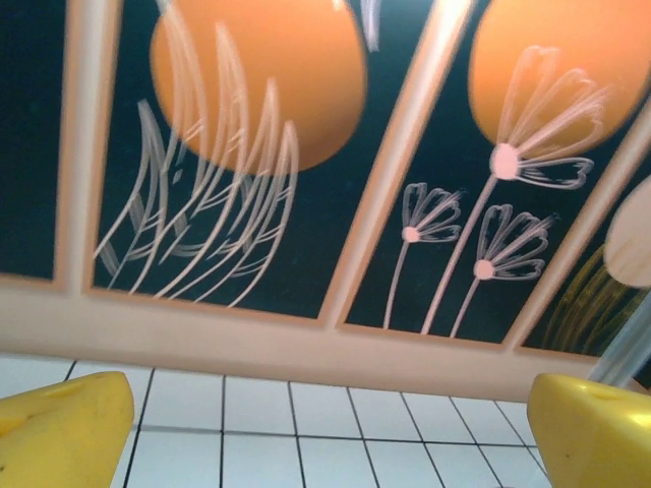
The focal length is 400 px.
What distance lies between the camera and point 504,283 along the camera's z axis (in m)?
0.647

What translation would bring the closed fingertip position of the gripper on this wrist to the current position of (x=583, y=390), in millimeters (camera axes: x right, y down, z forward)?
(51, -5, -14)

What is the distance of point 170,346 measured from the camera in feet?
1.864

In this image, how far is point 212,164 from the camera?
46.8cm

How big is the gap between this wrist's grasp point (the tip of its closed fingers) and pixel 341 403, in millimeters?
568

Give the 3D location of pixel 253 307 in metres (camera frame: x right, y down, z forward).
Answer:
(-0.099, 0.086, 0.569)

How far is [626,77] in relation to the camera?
523mm

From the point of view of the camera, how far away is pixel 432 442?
60.7 cm

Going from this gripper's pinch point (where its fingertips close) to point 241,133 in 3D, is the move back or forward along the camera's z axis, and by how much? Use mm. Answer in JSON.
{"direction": "forward", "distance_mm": 365}

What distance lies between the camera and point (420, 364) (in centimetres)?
69.1

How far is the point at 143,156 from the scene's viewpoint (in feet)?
1.472

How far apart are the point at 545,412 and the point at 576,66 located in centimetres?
56.0

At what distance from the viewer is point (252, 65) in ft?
1.409

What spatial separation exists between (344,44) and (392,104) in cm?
8.8

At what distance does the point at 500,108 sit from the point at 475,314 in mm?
331

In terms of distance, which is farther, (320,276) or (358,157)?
(320,276)

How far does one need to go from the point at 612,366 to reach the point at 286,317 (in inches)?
26.17

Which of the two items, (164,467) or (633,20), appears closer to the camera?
(164,467)

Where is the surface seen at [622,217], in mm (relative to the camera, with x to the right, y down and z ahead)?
(475, -47, 633)

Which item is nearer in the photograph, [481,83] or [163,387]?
[481,83]

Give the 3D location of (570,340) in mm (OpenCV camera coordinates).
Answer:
(462, 176, 747)

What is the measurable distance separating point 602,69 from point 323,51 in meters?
0.366

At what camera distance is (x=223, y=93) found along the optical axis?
1.430 ft

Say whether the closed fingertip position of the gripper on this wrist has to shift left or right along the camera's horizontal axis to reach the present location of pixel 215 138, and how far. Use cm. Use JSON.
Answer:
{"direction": "left", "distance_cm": 12.4}

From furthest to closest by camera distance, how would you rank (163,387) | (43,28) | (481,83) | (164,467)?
1. (163,387)
2. (481,83)
3. (164,467)
4. (43,28)

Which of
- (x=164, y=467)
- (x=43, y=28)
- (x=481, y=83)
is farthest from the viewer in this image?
(x=481, y=83)

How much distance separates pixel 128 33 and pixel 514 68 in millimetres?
436
